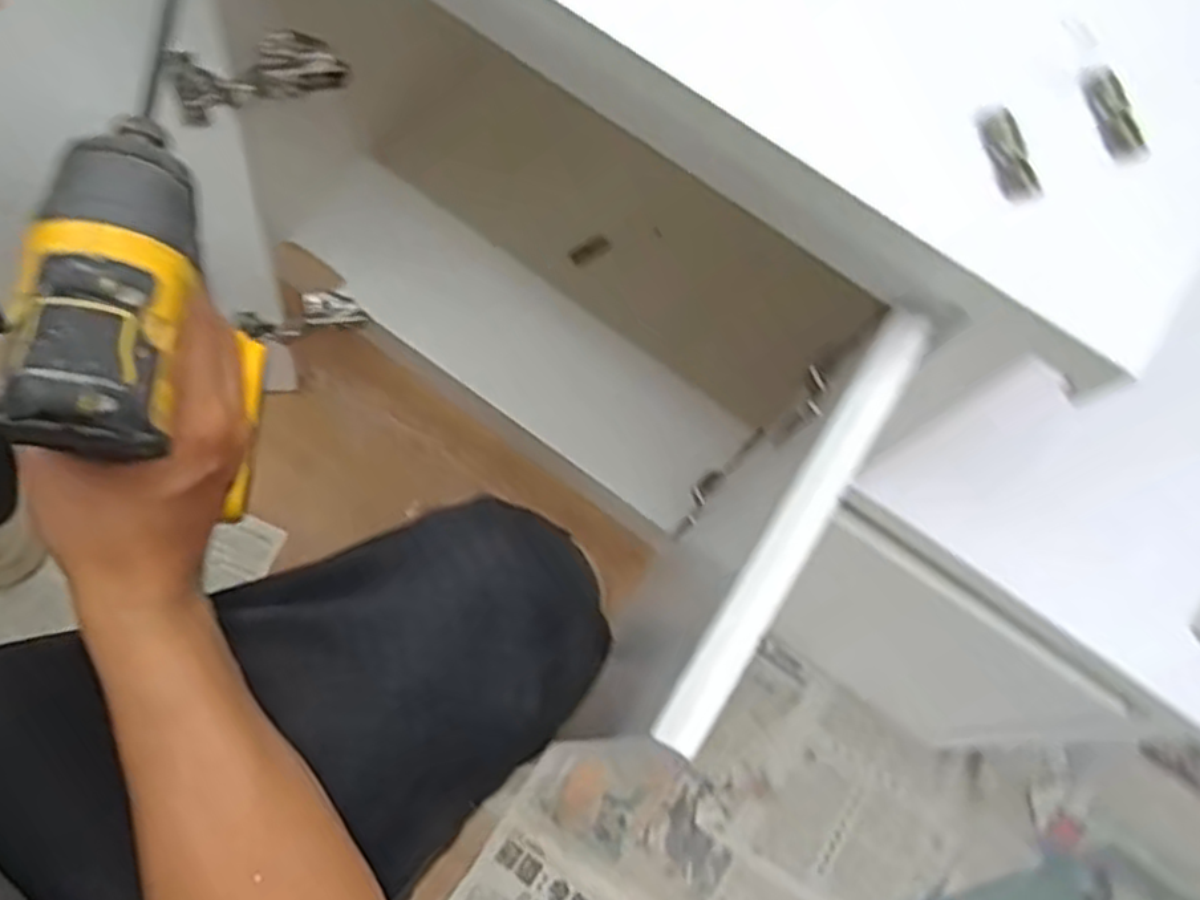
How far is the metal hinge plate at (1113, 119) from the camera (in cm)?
42.3
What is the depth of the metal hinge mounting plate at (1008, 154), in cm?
41.3
